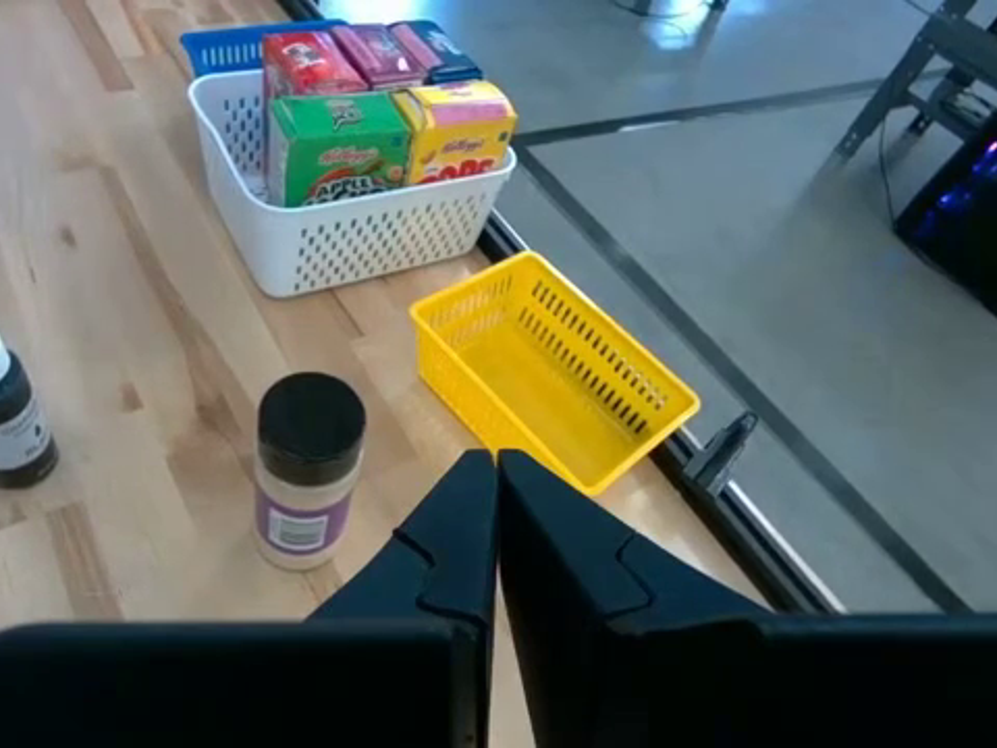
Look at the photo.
In a selfie-style mirrored version of this photo, is the jar on the left side? -> No.
Is the jar's pixel x-coordinate greater than half the image width? -> No.
